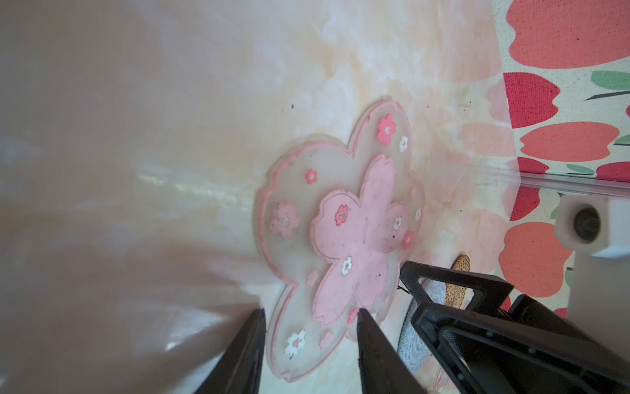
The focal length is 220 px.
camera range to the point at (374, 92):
119 millimeters
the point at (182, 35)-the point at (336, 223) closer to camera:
the point at (182, 35)
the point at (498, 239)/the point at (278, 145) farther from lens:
the point at (498, 239)
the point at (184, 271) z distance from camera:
73 millimeters
